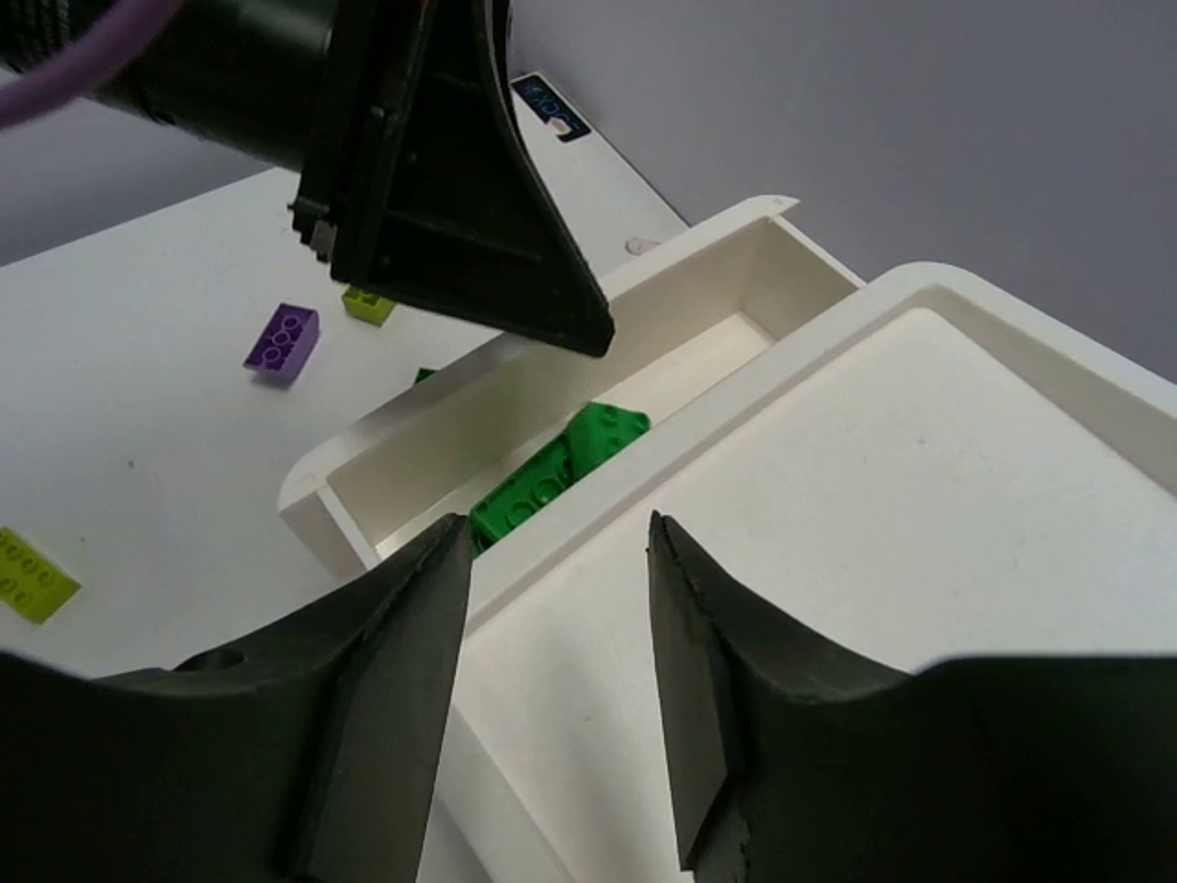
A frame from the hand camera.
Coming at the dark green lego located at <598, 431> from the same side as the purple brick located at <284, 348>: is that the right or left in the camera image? Left.
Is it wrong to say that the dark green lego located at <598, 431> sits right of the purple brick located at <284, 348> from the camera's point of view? No.
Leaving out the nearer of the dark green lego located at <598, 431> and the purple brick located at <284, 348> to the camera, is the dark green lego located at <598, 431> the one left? No.
